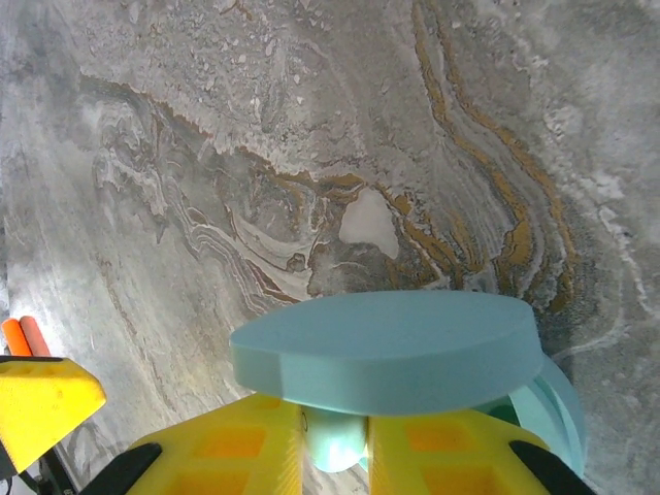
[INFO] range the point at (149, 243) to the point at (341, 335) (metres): 0.175
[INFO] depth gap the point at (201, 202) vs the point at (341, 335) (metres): 0.103
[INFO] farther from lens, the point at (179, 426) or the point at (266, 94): point at (266, 94)
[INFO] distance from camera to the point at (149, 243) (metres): 0.215
